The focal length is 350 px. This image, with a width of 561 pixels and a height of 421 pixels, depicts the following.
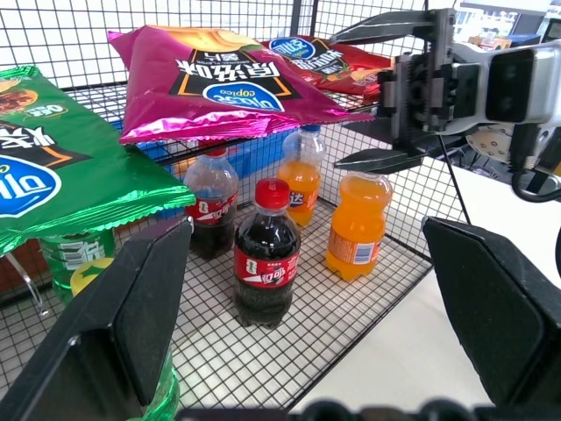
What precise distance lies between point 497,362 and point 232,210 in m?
0.341

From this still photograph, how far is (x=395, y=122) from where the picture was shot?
0.248 metres

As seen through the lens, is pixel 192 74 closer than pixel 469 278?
No

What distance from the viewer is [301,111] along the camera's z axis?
21.1 centimetres

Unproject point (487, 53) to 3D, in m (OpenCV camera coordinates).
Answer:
(0.126, -0.096, 0.208)

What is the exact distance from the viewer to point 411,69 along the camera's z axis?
8.99 inches

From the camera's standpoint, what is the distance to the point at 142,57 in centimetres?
22.6

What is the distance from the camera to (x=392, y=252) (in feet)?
1.537

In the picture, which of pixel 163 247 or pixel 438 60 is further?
pixel 438 60

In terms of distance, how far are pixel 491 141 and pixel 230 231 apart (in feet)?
0.926

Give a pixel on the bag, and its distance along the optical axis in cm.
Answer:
(219, 82), 21.5 cm

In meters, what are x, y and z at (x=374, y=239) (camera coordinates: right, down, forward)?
(0.102, 0.030, 0.377)

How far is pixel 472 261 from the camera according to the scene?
0.261 feet

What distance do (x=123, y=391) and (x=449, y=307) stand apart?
0.260 ft

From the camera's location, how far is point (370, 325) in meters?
0.368

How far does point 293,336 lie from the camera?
35.0cm

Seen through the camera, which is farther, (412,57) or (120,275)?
(412,57)

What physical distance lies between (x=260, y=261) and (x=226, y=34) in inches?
7.51
